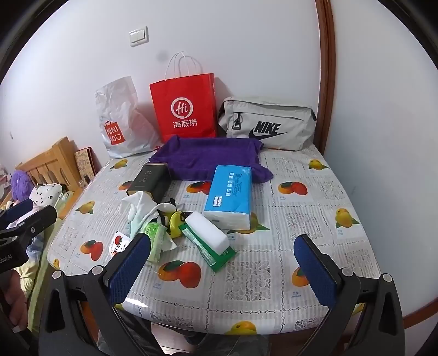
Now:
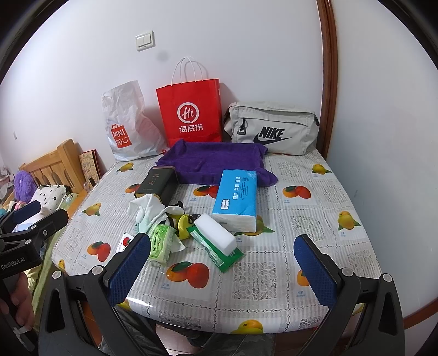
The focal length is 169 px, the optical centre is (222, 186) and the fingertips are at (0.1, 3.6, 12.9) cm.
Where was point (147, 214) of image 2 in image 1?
[138, 212]
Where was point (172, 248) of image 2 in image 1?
[163, 247]
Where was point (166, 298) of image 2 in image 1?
[158, 298]
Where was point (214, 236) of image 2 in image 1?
[206, 234]
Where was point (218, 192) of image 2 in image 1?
[211, 189]
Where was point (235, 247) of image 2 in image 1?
[227, 246]
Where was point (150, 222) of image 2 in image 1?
[141, 220]
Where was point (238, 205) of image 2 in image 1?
[231, 202]
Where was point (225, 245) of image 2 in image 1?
[217, 243]
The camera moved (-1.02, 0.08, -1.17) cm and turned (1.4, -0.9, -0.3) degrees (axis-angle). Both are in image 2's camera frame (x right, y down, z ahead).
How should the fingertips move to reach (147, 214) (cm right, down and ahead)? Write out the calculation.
Same point in image 1: (138, 212)
Lens distortion: too large to triangulate
Depth by eye ~ 33.0 cm
Right of the camera ~ -16.0 cm
Down from the camera ~ 6.0 cm
From the fingertips = (right, down, depth) - fingertips = (-16.0, 6.0, 33.0) - (0.1, 3.6, 12.9) = (-16.1, 2.4, 20.1) cm
Would closing now pinch that exact spot? no
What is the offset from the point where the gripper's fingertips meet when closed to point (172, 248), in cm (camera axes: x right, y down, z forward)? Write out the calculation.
Same point in image 1: (163, 247)
Lens distortion: small
Corrected for the turn = (163, 247) rotated by (-1.4, 0.9, 0.3) degrees = (165, 251)
Parallax in x = 165 - 172 = -7 px, too small to triangulate
Depth by eye ~ 30.3 cm
Right of the camera ~ -9.7 cm
Down from the camera ~ 12.2 cm
From the fingertips = (right, down, depth) - fingertips = (-9.7, 12.2, 30.3) - (0.1, 3.6, 12.9) = (-9.8, 8.6, 17.4) cm
Would closing now pinch that exact spot? no
